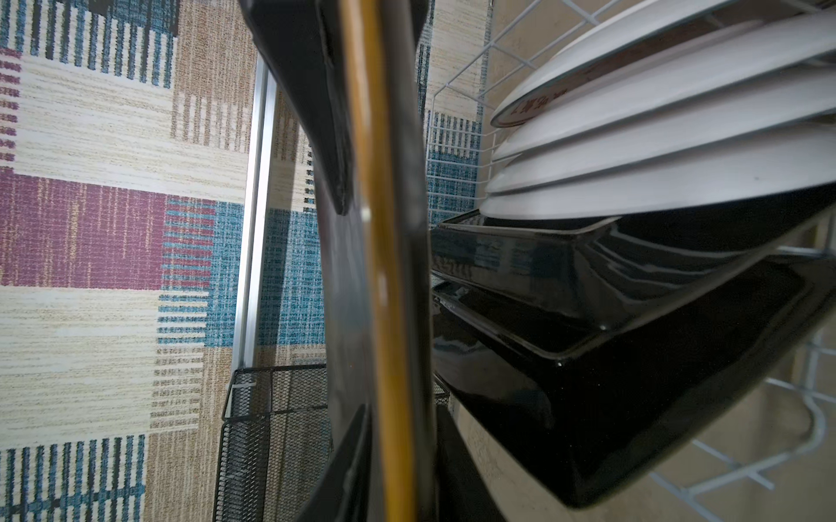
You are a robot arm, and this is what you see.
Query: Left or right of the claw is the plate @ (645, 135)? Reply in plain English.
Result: Aligning the TCP with the plate @ (645, 135) requires a shift to the right.
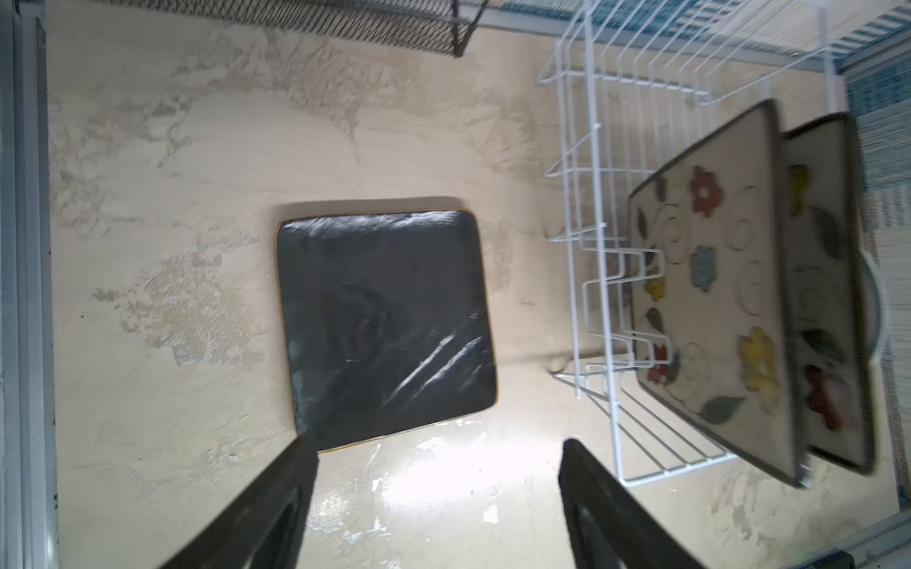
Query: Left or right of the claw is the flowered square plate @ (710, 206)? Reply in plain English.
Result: Aligning the TCP with the flowered square plate @ (710, 206) requires a shift to the right.
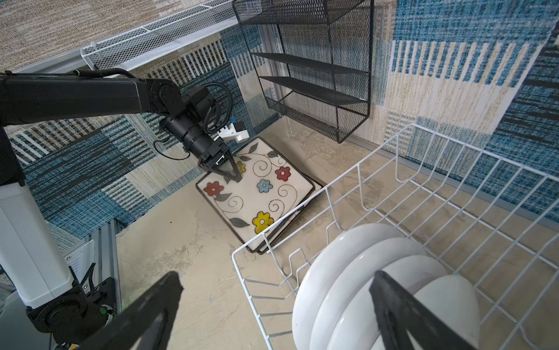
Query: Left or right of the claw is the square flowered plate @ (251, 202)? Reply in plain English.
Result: Aligning the TCP with the square flowered plate @ (251, 202) requires a shift to the left.
